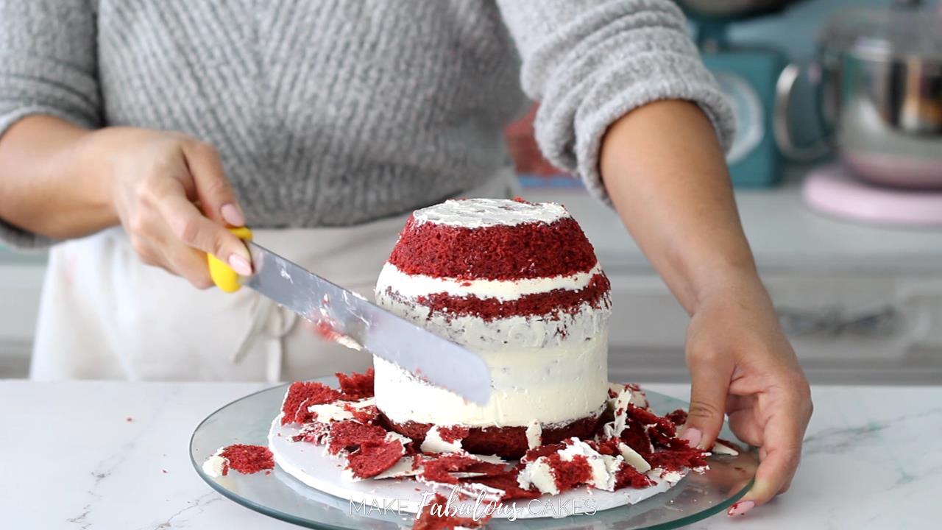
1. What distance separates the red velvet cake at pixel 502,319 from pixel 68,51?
approximately 0.56 meters
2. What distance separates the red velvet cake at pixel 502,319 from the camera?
approximately 1.07 meters
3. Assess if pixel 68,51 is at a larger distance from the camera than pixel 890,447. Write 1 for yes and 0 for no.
1
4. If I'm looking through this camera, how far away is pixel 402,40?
approximately 1.44 meters
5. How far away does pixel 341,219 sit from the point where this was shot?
approximately 1.50 meters
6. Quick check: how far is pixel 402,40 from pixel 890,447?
approximately 0.54 meters
